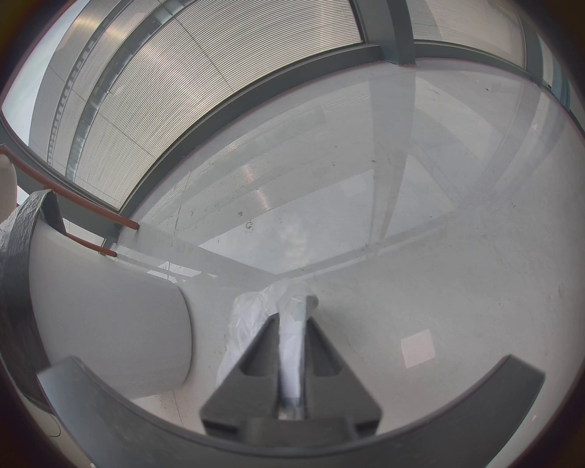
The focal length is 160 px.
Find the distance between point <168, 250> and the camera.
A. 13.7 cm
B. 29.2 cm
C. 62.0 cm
B. 29.2 cm
